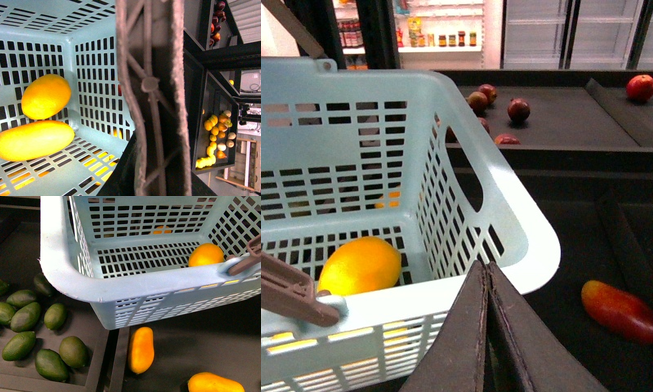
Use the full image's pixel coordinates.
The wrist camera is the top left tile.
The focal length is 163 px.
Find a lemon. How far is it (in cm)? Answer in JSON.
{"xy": [45, 96], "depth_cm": 25.2}
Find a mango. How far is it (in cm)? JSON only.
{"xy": [35, 140], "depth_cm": 24.9}
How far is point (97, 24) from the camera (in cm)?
25.6
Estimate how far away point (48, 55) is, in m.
0.295
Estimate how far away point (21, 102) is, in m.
0.252
